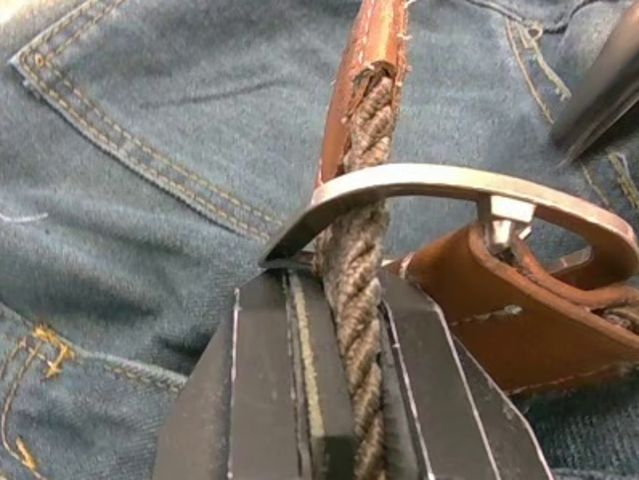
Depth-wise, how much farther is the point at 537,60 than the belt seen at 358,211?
0.134 m.
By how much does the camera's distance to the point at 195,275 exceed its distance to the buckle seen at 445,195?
0.089 m.
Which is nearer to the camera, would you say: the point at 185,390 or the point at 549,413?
The point at 185,390.
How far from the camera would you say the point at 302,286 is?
0.078 m.
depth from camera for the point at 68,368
0.145 m.
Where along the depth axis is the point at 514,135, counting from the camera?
0.194 m.
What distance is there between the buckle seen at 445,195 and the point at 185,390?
0.036 m.
